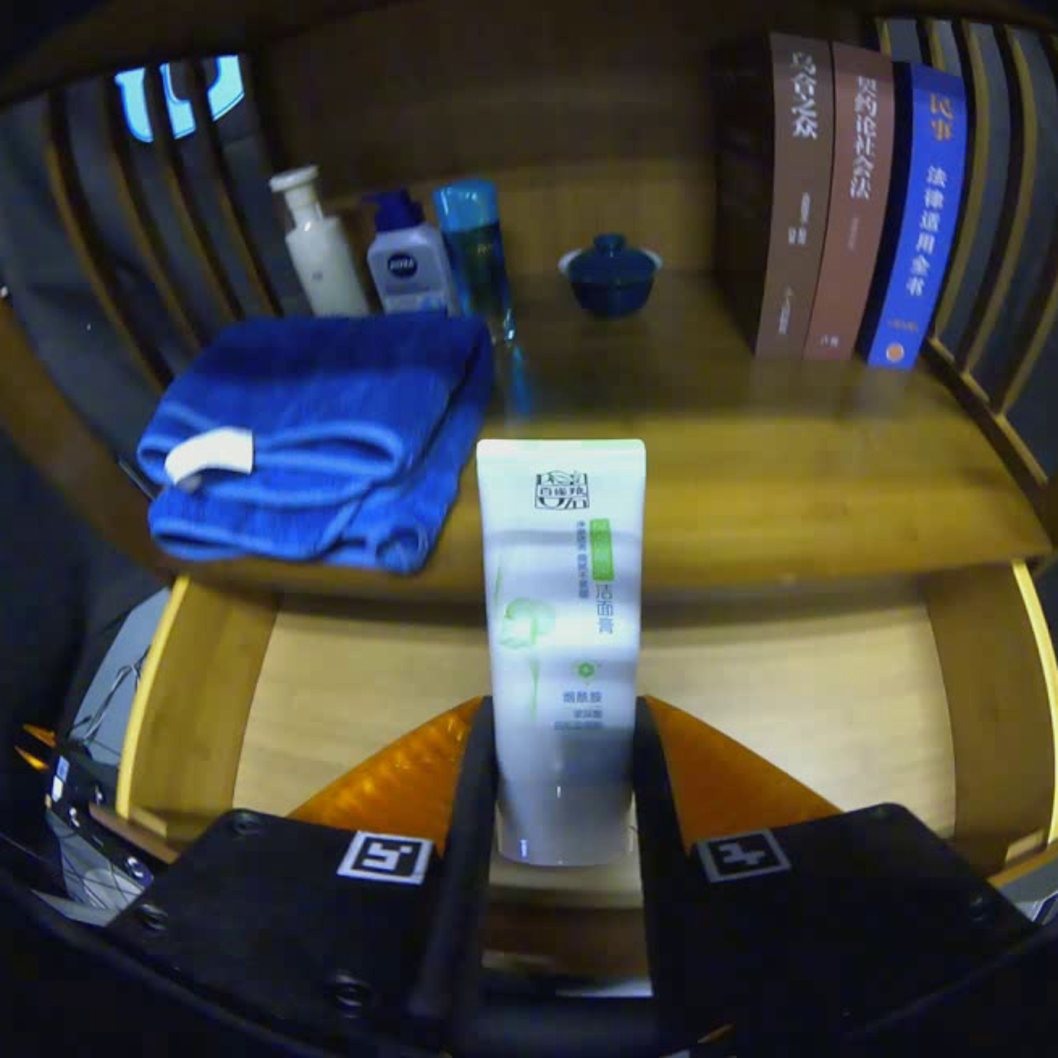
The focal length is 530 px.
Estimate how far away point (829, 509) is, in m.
0.243
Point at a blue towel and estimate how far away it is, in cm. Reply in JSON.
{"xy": [314, 436], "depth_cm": 22.8}
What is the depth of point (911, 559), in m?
0.216
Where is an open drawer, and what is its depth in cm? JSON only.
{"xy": [814, 703], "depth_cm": 28.8}
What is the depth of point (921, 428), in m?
0.274
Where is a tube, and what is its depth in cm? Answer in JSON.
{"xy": [562, 621], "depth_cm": 12.5}
